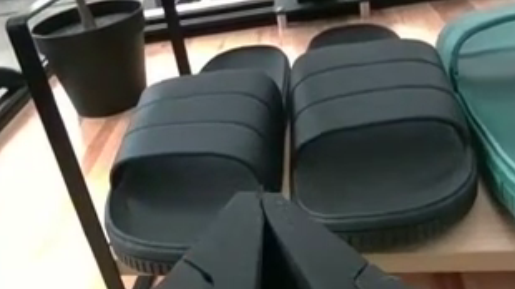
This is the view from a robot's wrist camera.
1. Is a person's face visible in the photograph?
No, there is no face visible in the photograph.
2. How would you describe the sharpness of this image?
The image is somewhat soft, with little fine detail visible.
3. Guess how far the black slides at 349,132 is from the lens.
around 11.1in
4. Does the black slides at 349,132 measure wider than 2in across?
yes
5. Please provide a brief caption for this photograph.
A pair of dark slide sandals rests on a rack, with a gripper in the foreground.
